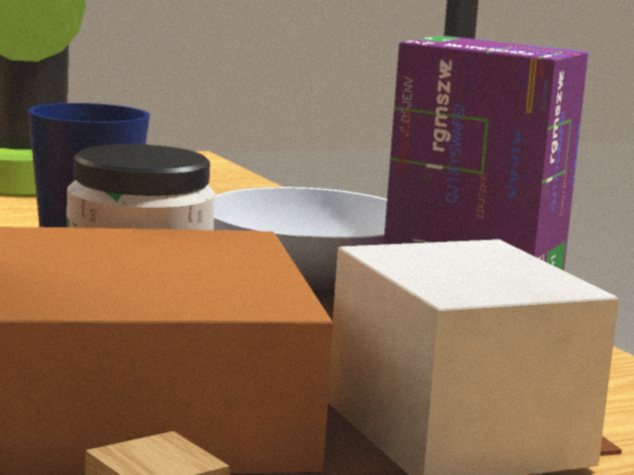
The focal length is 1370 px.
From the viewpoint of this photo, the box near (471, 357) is 59.6 cm away.
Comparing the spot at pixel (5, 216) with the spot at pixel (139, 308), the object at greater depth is the spot at pixel (5, 216).
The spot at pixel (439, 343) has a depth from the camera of 58.8 cm.
